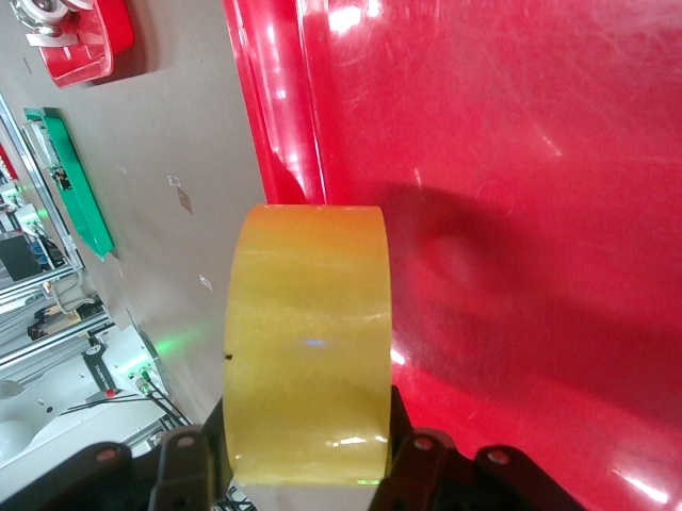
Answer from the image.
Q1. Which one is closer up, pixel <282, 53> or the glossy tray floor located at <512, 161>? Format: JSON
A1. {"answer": "glossy tray floor located at <512, 161>"}

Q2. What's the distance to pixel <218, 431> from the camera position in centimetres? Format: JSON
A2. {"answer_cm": 12.6}

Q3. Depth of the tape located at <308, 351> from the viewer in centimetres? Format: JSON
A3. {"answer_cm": 11.5}

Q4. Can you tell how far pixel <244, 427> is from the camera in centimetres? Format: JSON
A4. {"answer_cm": 11.8}

